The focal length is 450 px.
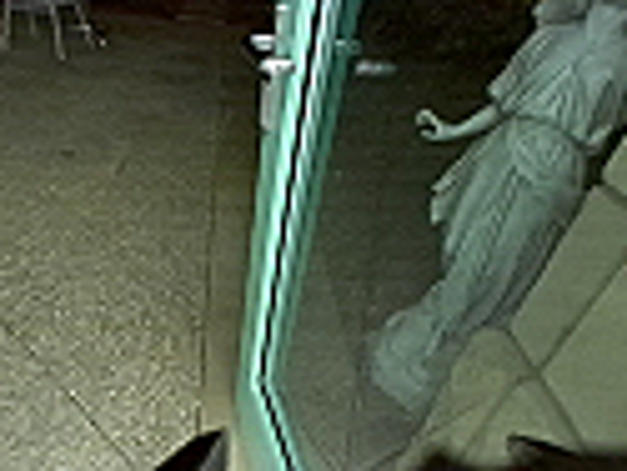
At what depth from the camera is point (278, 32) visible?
0.722 metres

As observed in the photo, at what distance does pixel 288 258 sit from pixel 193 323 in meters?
0.683

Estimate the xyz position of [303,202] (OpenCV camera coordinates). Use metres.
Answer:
(-0.018, -0.060, 0.828)

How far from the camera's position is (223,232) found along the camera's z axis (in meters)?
1.794

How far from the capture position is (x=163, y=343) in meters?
1.370

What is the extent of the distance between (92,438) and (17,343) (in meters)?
0.407

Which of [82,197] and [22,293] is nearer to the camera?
[22,293]

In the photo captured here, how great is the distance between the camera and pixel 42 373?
1.238 metres

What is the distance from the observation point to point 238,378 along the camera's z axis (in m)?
1.221

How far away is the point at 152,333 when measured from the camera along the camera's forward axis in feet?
4.557

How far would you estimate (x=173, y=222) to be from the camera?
5.929ft

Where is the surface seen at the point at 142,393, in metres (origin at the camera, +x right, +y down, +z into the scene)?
(-0.464, 0.431, 1.230)

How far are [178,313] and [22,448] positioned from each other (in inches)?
21.03

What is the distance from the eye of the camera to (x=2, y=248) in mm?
1584

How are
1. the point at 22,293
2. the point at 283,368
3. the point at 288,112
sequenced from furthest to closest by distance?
the point at 22,293 > the point at 283,368 > the point at 288,112

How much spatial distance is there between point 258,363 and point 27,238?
1.119 meters

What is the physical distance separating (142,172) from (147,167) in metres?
0.056

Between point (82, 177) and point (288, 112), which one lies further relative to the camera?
point (82, 177)

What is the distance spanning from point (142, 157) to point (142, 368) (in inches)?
46.95

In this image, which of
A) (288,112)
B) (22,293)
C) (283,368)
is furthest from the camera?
(22,293)

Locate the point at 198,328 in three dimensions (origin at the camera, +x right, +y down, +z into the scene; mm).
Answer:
(-364, 294, 1427)

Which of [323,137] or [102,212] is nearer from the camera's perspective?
[323,137]

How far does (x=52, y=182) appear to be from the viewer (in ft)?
6.248
